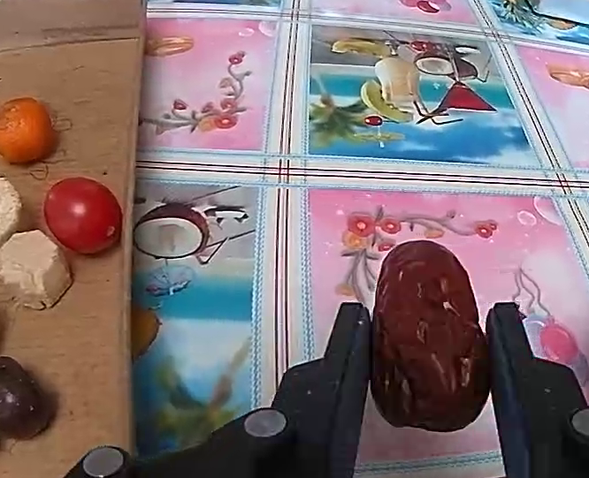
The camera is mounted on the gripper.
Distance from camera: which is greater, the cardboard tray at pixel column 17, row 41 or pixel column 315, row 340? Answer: the cardboard tray at pixel column 17, row 41
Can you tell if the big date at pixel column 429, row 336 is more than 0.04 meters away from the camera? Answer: yes
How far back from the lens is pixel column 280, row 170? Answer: roughly 0.254 meters
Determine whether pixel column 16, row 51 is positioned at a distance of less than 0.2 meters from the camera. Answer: no
